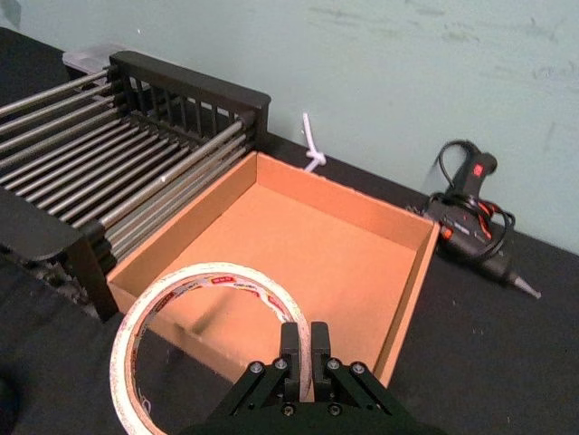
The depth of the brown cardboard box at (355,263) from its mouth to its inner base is 0.038 meters.
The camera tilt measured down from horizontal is 42 deg.
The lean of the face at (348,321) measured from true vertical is 90 deg.
